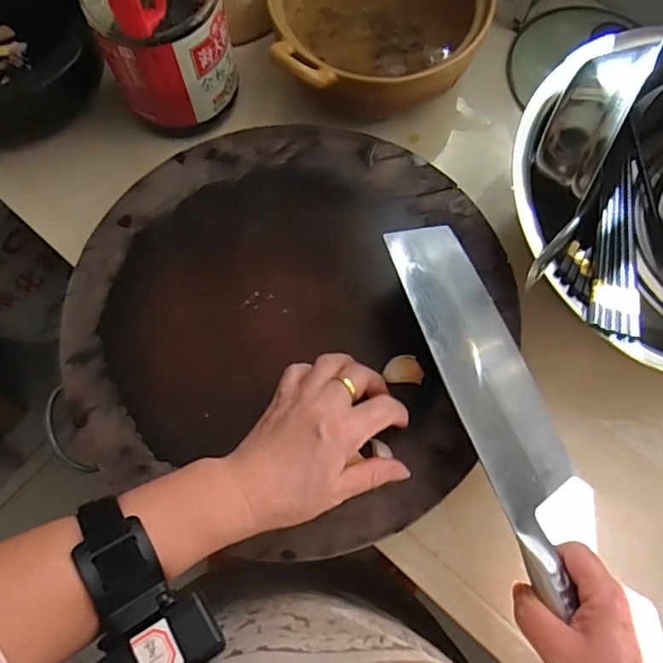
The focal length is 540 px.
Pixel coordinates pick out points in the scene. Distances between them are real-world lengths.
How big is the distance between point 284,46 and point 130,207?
0.193 meters

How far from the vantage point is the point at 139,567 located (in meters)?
0.283

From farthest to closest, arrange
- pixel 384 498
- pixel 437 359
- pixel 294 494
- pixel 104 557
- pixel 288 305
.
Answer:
pixel 288 305, pixel 384 498, pixel 437 359, pixel 294 494, pixel 104 557

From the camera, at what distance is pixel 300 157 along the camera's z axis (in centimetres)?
48.8

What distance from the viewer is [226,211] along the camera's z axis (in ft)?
1.539

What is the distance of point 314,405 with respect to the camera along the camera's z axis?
1.192ft

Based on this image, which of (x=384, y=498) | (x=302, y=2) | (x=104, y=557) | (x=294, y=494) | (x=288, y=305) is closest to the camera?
(x=104, y=557)

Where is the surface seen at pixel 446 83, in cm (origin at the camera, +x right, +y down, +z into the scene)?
(10.7, -22.8, 49.9)

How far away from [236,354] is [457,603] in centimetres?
26.5

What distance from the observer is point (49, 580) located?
26.6 cm

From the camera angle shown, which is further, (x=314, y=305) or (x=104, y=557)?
(x=314, y=305)

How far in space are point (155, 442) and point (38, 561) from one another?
0.143 meters

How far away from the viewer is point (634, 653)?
29.7 cm

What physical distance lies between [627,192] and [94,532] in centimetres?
46.3

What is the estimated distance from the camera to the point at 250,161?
1.590 ft

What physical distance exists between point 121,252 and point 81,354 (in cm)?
9.1

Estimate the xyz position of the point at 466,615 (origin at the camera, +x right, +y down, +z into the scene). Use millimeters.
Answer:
(106, 224, 425)

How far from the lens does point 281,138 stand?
19.39 inches

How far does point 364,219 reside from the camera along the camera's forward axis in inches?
18.45

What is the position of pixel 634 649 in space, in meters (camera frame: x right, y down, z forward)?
(0.167, 0.175, 0.297)

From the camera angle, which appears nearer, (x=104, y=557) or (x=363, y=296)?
(x=104, y=557)

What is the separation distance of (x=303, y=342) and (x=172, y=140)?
10.93 inches

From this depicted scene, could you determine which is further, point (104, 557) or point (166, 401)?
point (166, 401)
